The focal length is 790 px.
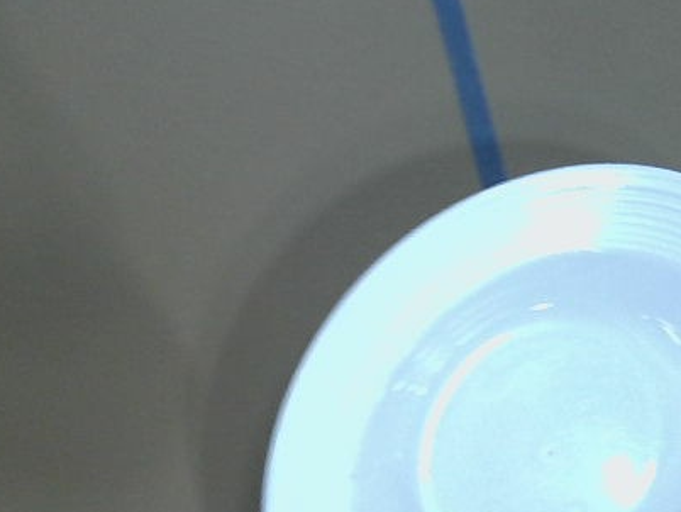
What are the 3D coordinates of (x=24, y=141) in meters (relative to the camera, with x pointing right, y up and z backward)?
(-0.099, 0.036, -0.249)

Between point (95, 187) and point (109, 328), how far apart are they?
4.6cm

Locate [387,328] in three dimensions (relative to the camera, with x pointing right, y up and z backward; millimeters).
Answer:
(16, -24, -261)

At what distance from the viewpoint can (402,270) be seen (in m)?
0.26

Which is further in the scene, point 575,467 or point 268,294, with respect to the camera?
point 575,467

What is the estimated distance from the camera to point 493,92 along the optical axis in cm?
26.9

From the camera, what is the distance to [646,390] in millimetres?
286

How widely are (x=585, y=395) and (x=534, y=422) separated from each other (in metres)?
0.02

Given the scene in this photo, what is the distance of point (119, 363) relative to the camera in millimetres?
260

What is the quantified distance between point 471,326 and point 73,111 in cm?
14.8

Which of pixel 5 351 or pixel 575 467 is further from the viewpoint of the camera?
pixel 575 467

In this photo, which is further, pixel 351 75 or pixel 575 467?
pixel 575 467

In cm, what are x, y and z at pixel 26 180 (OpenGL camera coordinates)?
(-9.9, 2.4, -25.0)

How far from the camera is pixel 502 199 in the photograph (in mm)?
254

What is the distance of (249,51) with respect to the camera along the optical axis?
0.26m

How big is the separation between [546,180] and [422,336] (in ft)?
0.21

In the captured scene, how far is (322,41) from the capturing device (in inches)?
10.18

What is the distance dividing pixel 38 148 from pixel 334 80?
0.10 meters

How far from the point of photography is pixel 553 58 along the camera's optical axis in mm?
271

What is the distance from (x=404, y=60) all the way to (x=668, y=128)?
100mm

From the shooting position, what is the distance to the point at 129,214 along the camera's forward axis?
256mm
